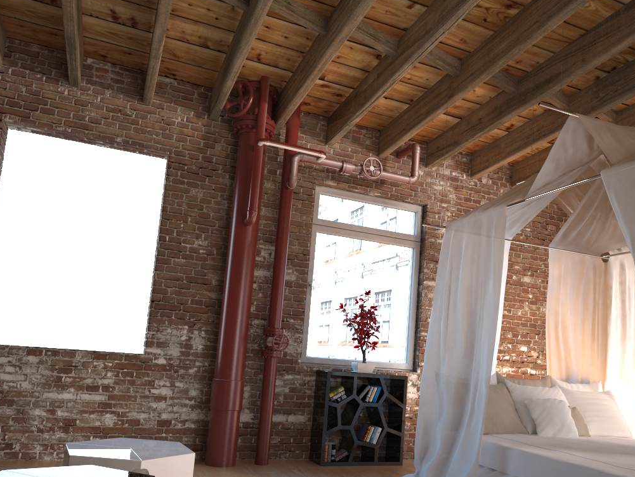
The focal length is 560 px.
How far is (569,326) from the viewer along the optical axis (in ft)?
15.9

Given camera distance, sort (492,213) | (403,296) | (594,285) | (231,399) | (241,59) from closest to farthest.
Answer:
(492,213), (241,59), (231,399), (594,285), (403,296)

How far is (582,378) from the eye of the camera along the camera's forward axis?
4.83 meters

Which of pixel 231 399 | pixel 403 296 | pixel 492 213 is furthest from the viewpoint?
pixel 403 296

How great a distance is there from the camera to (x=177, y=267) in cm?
504

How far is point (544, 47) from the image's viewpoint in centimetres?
440

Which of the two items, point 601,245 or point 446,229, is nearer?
point 446,229

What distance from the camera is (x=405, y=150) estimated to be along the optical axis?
19.2ft

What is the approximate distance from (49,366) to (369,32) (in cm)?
362

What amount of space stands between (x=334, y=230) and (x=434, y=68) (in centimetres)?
181

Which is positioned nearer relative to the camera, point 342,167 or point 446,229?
point 446,229

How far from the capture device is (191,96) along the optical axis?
536 cm

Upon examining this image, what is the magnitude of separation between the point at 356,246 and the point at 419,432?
2158 millimetres

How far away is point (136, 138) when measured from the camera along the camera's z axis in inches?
201

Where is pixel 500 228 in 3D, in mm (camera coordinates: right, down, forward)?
(1270, -71, 3854)

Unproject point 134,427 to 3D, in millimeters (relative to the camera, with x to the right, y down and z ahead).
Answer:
(-1541, 1595, 4690)

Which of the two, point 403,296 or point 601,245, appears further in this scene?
point 403,296

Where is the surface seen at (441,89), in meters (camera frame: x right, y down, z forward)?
(1.07, -1.28, 4.90)

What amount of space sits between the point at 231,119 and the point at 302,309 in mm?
1916

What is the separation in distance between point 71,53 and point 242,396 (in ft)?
9.96

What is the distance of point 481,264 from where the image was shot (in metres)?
4.03

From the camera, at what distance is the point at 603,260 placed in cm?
687

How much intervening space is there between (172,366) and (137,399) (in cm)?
39
